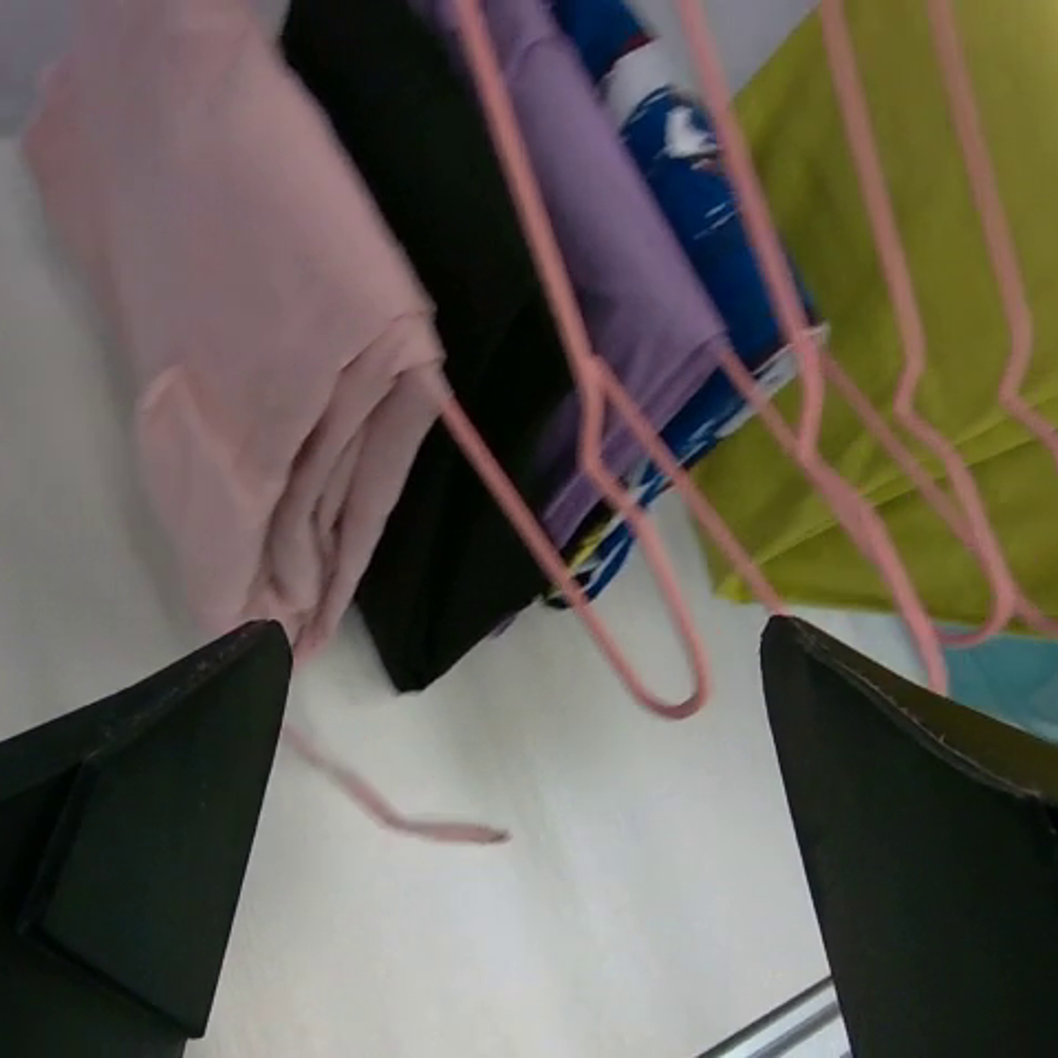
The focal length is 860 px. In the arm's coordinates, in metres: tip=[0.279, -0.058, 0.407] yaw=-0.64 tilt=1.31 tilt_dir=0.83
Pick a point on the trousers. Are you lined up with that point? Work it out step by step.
Trousers: pixel (1041, 307)
Where the gripper would land if it went straight down: (289, 832)
Error right in the image ≈ 0.224 m
Error up in the image ≈ 0.166 m
Image right, in the arm's axes = (cos(yaw), sin(yaw)) = (cos(-0.64), sin(-0.64)) = (0.802, -0.597)
Image up, in the arm's axes = (-sin(yaw), cos(yaw)) = (0.597, 0.802)
Move = error right · image right + error up · image up = 0.224 · (0.802, -0.597) + 0.166 · (0.597, 0.802) = (0.279, -0.001) m
Goal = tip + move = (0.279, -0.058) + (0.279, -0.001) = (0.558, -0.059) m
Distance to move = √(0.279² + (-0.001)²) = 0.279 m
Lined up (within 0.02 m)? 0.279 ≥ 0.02, so no
